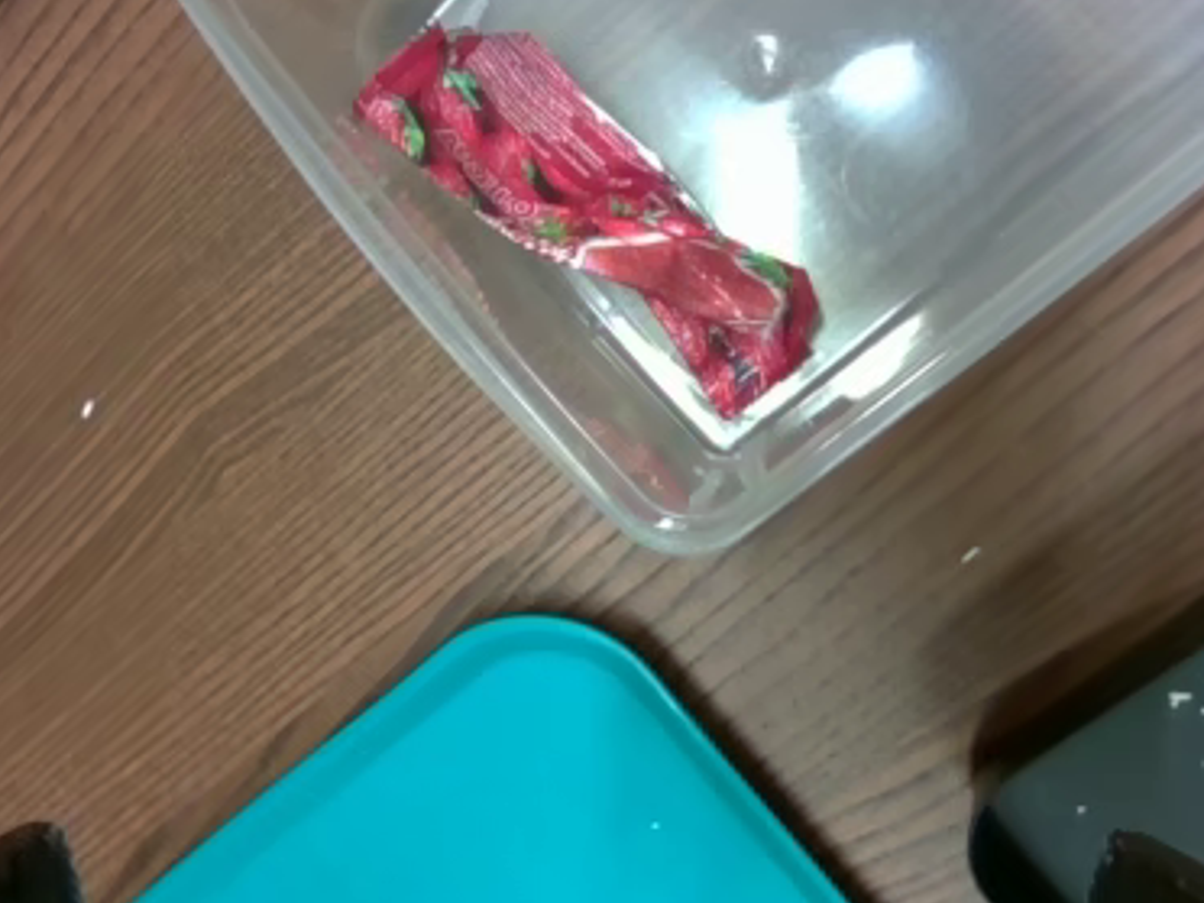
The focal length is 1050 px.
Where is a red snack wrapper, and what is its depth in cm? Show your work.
Pixel: (474, 101)
Endpoints: (406, 46), (795, 363)
Apparent size = sqrt((795 - 406)^2 + (363 - 46)^2) = 502 px
Actual size ≈ 13.2 cm
Depth = focal length * actual size / apparent size = 1050 * 13.2 / 502 = 27.6 cm
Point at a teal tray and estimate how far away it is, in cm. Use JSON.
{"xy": [509, 901], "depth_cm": 35.4}
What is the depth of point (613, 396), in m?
0.32
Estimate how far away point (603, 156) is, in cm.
28.7
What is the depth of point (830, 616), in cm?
31.9
